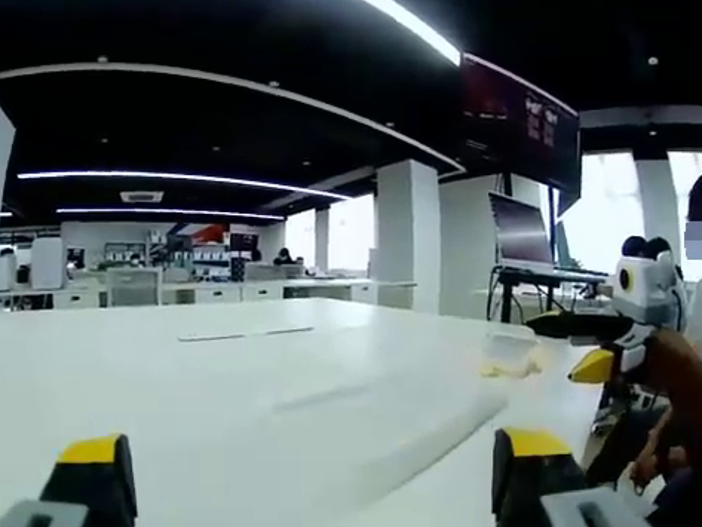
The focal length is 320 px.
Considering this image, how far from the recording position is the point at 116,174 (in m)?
3.677

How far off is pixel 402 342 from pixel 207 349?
35.5cm

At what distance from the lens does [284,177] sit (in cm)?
529.1

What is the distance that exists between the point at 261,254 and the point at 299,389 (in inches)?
225.06

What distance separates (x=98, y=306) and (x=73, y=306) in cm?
21.1

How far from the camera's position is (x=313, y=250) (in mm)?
5679

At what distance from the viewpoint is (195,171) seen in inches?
174.83

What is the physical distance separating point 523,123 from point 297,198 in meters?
5.123

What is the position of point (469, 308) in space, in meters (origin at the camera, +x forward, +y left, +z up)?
(4.719, -1.906, -0.667)

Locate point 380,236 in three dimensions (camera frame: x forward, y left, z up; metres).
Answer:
(4.867, -0.464, 0.417)

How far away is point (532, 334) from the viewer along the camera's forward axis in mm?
622

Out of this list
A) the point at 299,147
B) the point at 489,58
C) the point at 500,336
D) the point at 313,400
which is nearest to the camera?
the point at 313,400

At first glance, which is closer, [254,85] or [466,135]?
[466,135]

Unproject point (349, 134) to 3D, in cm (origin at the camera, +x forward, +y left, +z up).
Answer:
(397.4, -1.8, 173.5)

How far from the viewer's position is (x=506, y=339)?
0.574 metres

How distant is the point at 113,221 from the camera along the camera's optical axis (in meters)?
4.608

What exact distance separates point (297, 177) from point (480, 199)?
3.118 m

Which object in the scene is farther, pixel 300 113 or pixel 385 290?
pixel 385 290

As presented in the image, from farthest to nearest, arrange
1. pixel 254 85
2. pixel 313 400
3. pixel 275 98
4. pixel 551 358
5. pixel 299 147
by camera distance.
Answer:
pixel 299 147
pixel 275 98
pixel 254 85
pixel 551 358
pixel 313 400

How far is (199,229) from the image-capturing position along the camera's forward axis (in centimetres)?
551.0

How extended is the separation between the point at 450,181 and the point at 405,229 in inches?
57.53

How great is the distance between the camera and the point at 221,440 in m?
0.200
